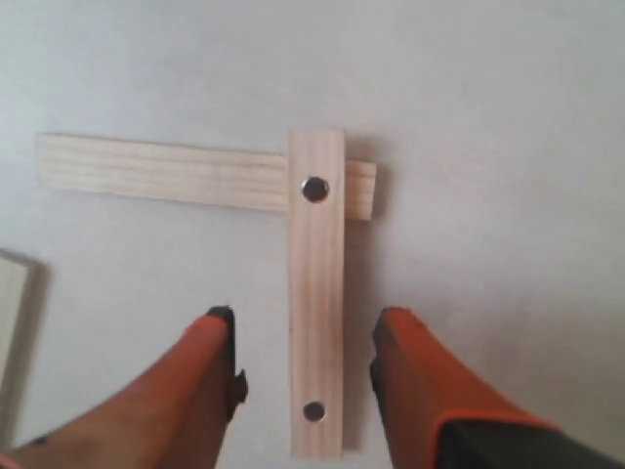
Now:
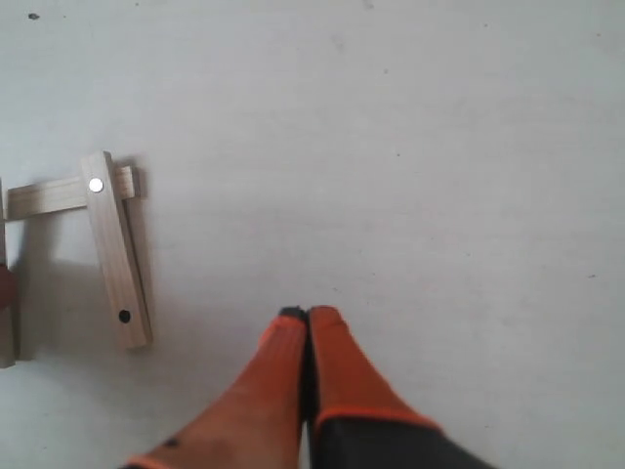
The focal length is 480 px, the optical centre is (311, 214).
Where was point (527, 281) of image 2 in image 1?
out of view
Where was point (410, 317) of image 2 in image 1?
out of view
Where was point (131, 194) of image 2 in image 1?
[365, 216]
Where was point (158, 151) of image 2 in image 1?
[424, 147]
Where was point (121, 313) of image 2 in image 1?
[310, 406]
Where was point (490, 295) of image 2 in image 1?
out of view
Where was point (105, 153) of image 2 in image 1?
[345, 136]
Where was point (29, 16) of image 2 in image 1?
out of view
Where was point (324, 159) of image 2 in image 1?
out of view
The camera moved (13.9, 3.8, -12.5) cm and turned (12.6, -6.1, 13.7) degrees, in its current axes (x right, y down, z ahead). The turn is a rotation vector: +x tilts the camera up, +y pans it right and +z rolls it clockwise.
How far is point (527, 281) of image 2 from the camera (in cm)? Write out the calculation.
Same point in image 1: out of view, so can't triangulate
Depth ~ 23.3 cm
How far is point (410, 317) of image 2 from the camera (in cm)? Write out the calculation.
Same point in image 1: out of view, so can't triangulate
Depth ~ 24.3 cm
